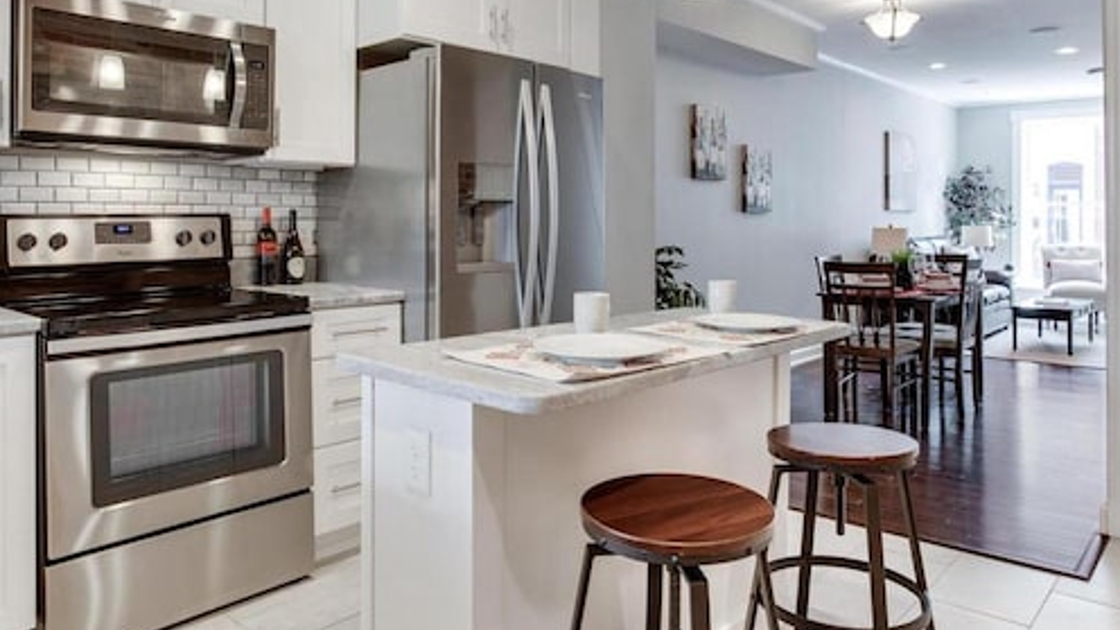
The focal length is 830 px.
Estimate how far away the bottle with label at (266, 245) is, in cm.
329.7
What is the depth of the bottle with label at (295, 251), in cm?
334.2
